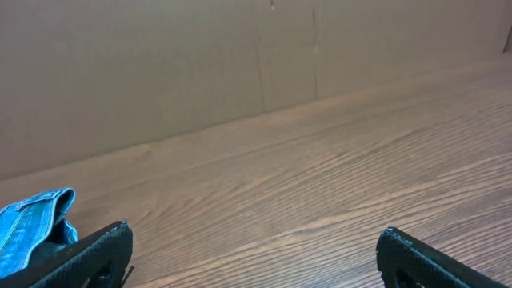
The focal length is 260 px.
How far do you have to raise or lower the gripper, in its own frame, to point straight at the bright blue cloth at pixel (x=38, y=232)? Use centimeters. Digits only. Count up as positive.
-12.3

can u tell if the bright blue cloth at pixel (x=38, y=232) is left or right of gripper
left

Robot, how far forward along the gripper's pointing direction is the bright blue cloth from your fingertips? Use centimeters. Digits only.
12.4

